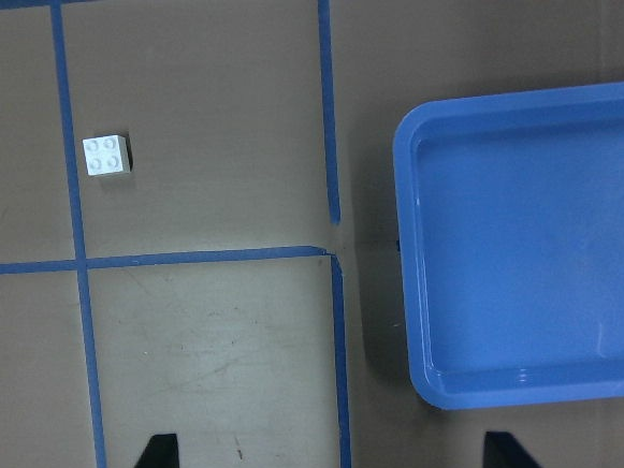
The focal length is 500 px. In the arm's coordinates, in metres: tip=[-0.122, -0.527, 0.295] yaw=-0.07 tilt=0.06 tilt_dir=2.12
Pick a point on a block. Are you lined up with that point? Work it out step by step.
Block: pixel (106, 150)
Spot straight below the gripper: (322, 300)
Gap right in the picture ≈ -0.190 m
Gap up in the picture ≈ 0.140 m
Picture right, in the arm's axes = (cos(yaw), sin(yaw)) = (cos(-0.07), sin(-0.07)) = (0.998, -0.070)
Picture up, in the arm's axes = (-sin(yaw), cos(yaw)) = (0.070, 0.998)
Move = gap right × picture right + gap up × picture up = -0.190 × (0.998, -0.070) + 0.140 × (0.070, 0.998) = (-0.180, 0.153) m
Goal = tip + move = (-0.122, -0.527) + (-0.180, 0.153) = (-0.302, -0.374) m
Length of the move = √((-0.180)² + 0.153²) = 0.236 m
Lined up (within 0.02 m)? 0.236 ≥ 0.02, so no
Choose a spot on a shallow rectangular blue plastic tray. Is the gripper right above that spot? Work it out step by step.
Shallow rectangular blue plastic tray: pixel (518, 181)
Spot straight below the gripper: (322, 300)
Gap right in the picture ≈ 0.176 m
Gap up in the picture ≈ 0.106 m
Picture right, in the arm's axes = (cos(yaw), sin(yaw)) = (cos(-0.07), sin(-0.07)) = (0.998, -0.070)
Picture up, in the arm's axes = (-sin(yaw), cos(yaw)) = (0.070, 0.998)
Move = gap right × picture right + gap up × picture up = 0.176 × (0.998, -0.070) + 0.106 × (0.070, 0.998) = (0.183, 0.093) m
Goal = tip + move = (-0.122, -0.527) + (0.183, 0.093) = (0.061, -0.434) m
Length of the move = √(0.183² + 0.093²) = 0.205 m
Lined up (within 0.02 m)? 0.205 ≥ 0.02, so no
